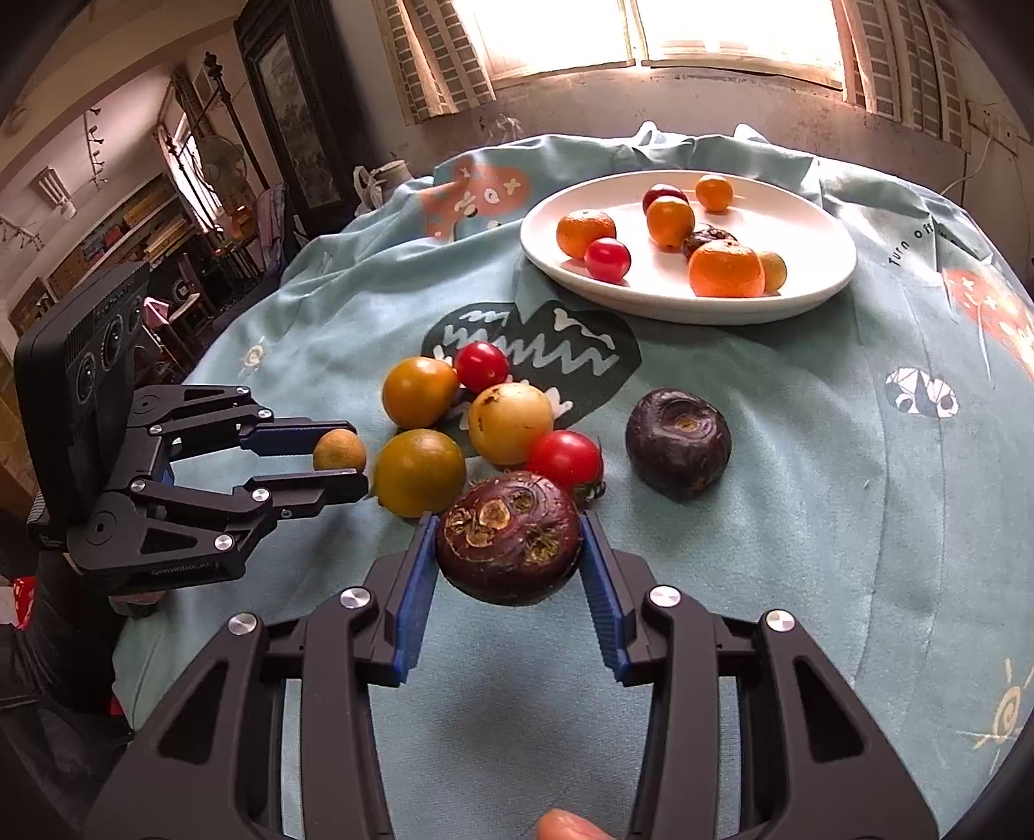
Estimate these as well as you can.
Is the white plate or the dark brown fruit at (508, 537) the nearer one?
the dark brown fruit
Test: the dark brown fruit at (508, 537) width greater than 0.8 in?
yes
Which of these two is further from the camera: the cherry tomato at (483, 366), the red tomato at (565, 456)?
the cherry tomato
